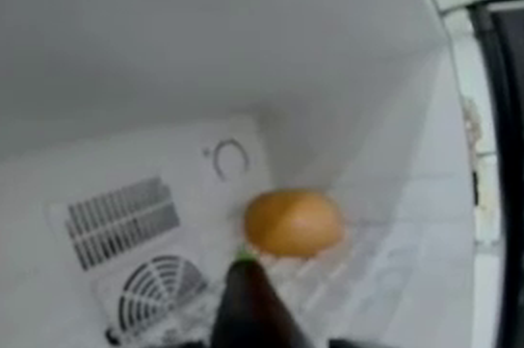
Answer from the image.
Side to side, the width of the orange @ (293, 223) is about 6 centimetres.
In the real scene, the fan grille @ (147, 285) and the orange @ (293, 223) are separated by 12 centimetres, point to point.
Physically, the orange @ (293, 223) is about 8 centimetres in length.
